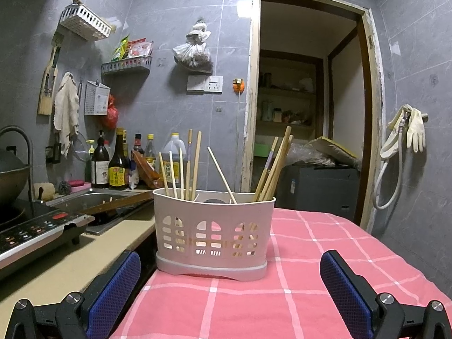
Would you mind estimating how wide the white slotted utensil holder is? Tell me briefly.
Approximately 6.9 in.
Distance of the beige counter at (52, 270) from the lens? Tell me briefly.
Approximately 9.4 in.
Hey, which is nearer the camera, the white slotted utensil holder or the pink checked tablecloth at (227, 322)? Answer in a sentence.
The pink checked tablecloth sits closer.
